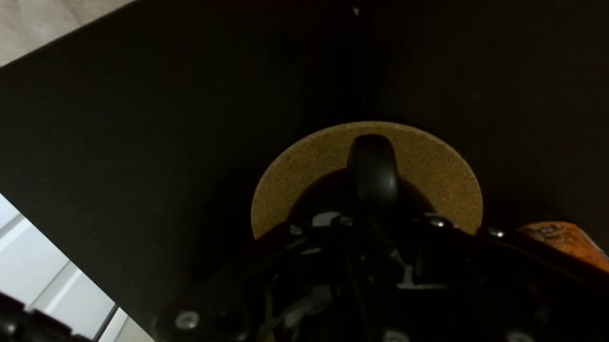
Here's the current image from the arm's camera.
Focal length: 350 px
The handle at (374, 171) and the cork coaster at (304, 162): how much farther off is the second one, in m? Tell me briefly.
Close to 0.060 meters.
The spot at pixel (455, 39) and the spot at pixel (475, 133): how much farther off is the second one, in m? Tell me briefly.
Close to 0.032 meters.
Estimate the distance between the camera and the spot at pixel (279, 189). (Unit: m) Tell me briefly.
Approximately 0.225 meters.
